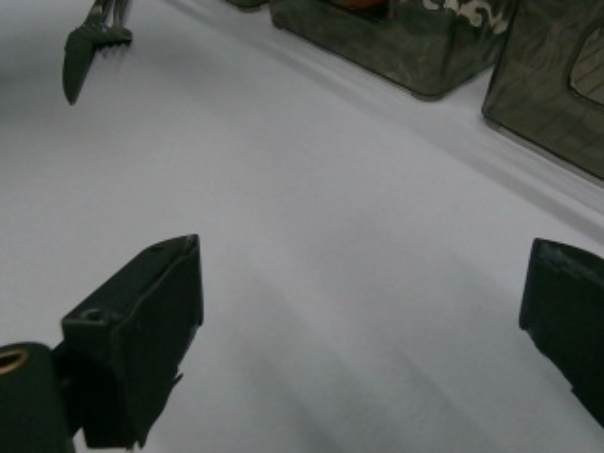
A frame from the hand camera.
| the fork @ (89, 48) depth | 29 cm. |
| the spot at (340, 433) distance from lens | 12 cm. |
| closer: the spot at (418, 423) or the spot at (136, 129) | The spot at (418, 423). |
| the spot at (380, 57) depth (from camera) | 23 cm. |
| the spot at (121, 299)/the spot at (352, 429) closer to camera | The spot at (121, 299). |
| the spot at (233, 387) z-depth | 13 cm. |
